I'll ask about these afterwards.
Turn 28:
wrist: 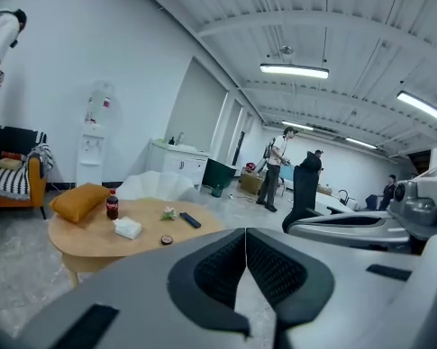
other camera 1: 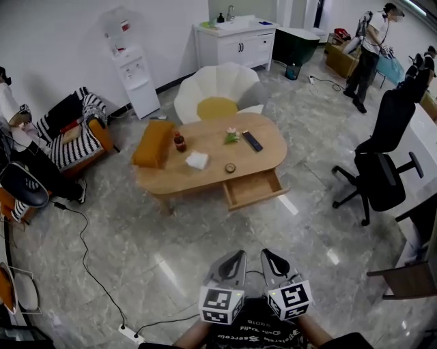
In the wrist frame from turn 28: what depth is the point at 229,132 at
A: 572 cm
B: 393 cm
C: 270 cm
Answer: B
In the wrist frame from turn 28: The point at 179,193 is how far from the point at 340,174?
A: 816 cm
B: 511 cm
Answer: B
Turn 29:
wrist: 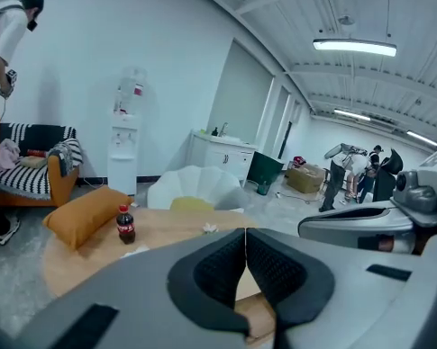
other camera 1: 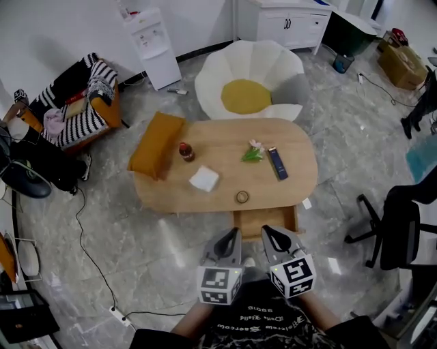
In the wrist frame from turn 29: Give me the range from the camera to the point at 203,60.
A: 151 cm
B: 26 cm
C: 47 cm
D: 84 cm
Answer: A
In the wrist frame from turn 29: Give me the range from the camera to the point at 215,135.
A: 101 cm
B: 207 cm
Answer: B
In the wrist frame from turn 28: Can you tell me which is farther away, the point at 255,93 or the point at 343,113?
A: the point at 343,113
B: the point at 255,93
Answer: B
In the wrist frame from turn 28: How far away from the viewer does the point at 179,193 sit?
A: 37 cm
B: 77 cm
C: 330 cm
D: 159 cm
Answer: D
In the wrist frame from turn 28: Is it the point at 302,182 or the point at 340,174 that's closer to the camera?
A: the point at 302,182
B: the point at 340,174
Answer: A
